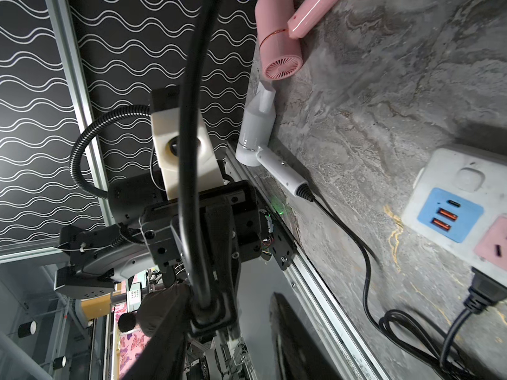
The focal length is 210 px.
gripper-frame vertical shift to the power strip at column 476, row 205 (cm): 0.3 up
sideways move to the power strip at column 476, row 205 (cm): 18.8 right
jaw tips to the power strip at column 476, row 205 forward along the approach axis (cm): 7.9
